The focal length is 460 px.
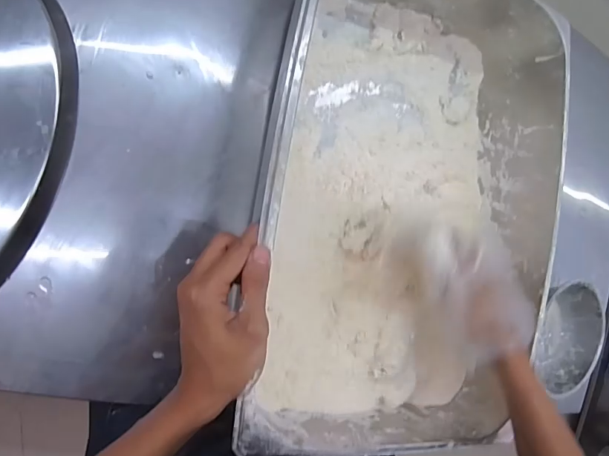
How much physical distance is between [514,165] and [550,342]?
12.76 inches

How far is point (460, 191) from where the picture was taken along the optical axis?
0.560 metres

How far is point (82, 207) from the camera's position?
428 mm

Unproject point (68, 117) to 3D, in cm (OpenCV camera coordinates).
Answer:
(-23.0, -12.0, 40.6)

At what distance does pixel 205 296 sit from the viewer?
30.6cm

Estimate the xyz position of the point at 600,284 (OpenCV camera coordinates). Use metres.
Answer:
(0.511, 0.072, 0.673)

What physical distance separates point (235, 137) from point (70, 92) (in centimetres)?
20.1

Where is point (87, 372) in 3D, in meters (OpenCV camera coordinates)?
(-0.227, 0.140, 0.421)

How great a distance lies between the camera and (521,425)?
0.377 m

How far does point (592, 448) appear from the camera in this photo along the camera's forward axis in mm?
2003

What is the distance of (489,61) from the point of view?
0.573m

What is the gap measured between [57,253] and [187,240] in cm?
13.7

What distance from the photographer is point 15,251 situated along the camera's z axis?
0.390 metres

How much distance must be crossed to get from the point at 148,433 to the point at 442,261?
0.918 feet

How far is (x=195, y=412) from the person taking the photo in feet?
1.003

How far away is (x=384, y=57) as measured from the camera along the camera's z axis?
535mm

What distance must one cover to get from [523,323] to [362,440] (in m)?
0.190

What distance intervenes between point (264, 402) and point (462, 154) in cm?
39.2
